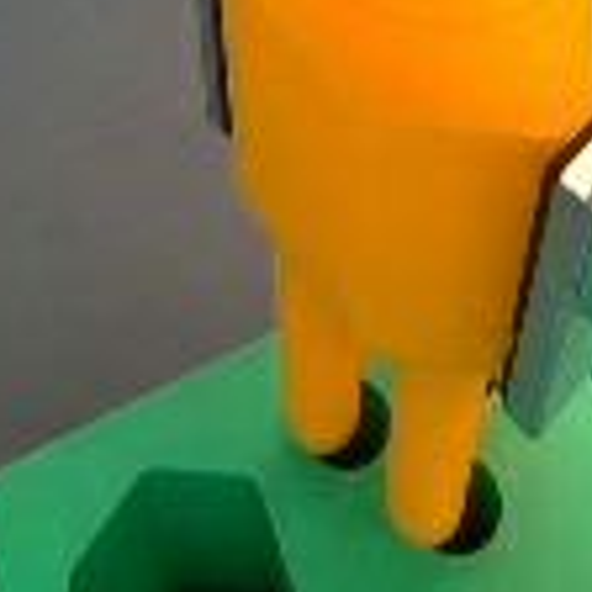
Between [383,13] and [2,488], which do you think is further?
[2,488]

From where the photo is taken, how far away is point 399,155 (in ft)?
0.42

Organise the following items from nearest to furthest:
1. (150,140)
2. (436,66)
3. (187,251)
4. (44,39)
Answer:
(436,66)
(187,251)
(150,140)
(44,39)

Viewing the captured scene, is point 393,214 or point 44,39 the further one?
point 44,39

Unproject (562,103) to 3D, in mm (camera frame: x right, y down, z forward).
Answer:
(41, -22, 126)

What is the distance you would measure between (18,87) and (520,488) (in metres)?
0.27

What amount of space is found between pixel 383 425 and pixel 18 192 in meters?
0.19

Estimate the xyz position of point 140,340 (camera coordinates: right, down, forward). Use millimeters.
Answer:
(-55, 12, 295)

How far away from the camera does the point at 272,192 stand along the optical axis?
0.510 feet

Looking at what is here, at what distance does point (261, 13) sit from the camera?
5.52 inches

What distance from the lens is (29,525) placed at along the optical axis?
0.20 meters

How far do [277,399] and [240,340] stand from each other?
0.08m

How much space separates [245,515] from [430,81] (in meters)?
0.12

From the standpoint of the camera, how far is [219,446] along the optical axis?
21.0 centimetres

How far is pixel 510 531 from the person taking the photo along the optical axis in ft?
0.63

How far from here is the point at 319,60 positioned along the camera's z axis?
133 millimetres

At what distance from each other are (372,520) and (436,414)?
0.04 metres

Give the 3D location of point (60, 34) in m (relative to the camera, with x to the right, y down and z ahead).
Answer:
(-0.106, -0.089, 0.389)

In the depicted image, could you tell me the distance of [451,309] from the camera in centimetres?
14.2

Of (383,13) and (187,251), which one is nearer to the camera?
(383,13)

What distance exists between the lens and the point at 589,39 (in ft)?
0.44

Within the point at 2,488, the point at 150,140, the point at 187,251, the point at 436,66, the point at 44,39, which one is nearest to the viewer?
the point at 436,66
